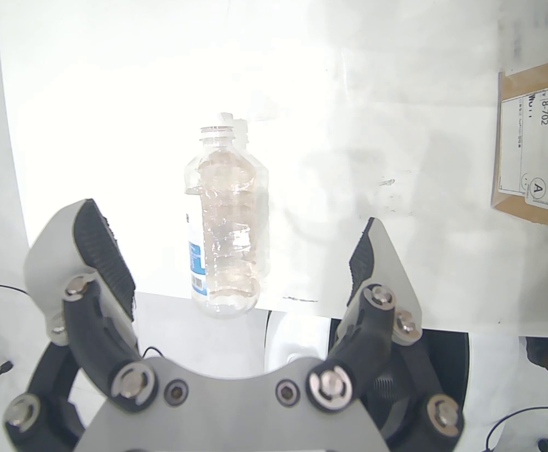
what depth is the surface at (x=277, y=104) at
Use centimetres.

23.9

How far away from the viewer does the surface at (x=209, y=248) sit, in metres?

0.226

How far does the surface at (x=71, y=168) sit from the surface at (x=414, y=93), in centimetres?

36.1

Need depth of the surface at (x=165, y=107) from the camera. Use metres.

0.244

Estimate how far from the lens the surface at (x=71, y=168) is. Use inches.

10.6

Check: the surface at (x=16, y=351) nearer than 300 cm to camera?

yes

